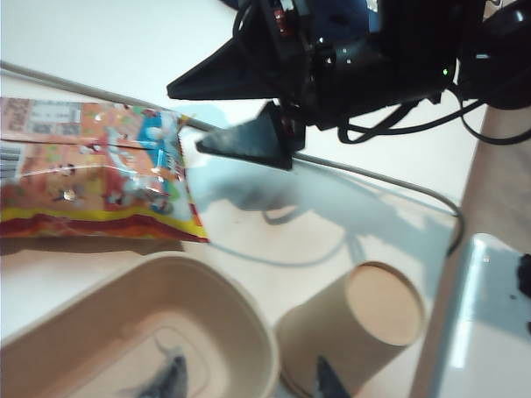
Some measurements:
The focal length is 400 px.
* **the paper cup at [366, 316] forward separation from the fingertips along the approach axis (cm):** 10.4
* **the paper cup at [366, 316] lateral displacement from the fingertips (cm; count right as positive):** 5.3
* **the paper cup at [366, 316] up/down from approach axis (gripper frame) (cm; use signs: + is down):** 8.2
